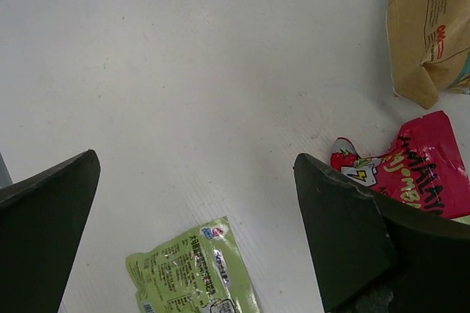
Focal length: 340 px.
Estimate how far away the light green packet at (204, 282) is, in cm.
30.4
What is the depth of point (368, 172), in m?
0.26
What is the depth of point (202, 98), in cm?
32.5
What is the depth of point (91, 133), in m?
0.35
